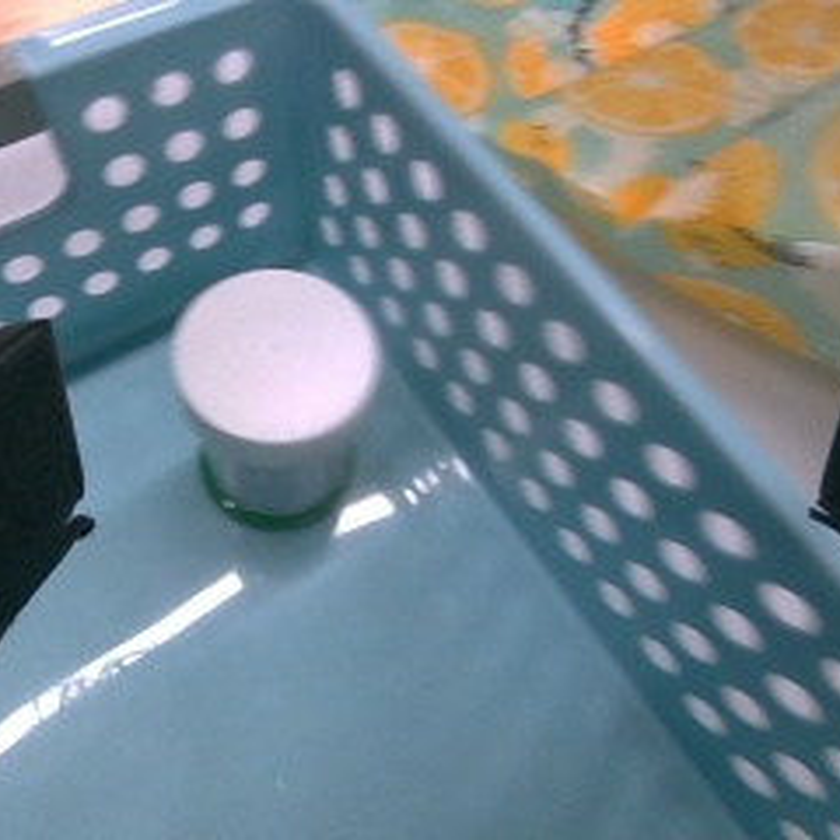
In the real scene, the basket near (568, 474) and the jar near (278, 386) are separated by 64 mm, point to point.
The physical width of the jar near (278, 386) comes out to 37 mm.
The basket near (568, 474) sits 164 mm from the camera.
